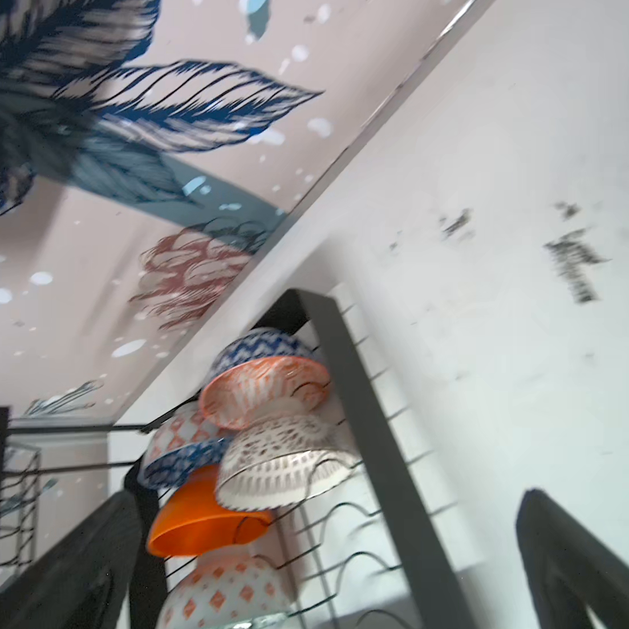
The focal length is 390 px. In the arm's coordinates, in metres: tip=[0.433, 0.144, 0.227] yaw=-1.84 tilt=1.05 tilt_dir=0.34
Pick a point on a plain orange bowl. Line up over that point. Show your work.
Plain orange bowl: pixel (199, 515)
Where the gripper would land: (564, 458)
Offset right in the picture ≈ -0.265 m
Offset up in the picture ≈ -0.048 m
Picture right, in the arm's axes = (cos(yaw), sin(yaw)) = (cos(-1.84), sin(-1.84)) = (-0.266, -0.964)
Picture up, in the arm's axes = (-sin(yaw), cos(yaw)) = (0.964, -0.266)
Move = offset right · picture right + offset up · picture up = -0.265 · (-0.266, -0.964) + (-0.048) · (0.964, -0.266) = (0.024, 0.268) m
Goal = tip + move = (0.433, 0.144) + (0.024, 0.268) = (0.457, 0.412) m
Distance to move = √(0.024² + 0.268²) = 0.269 m
Lined up before the move (within 0.02 m)? 0.269 ≥ 0.02, so no
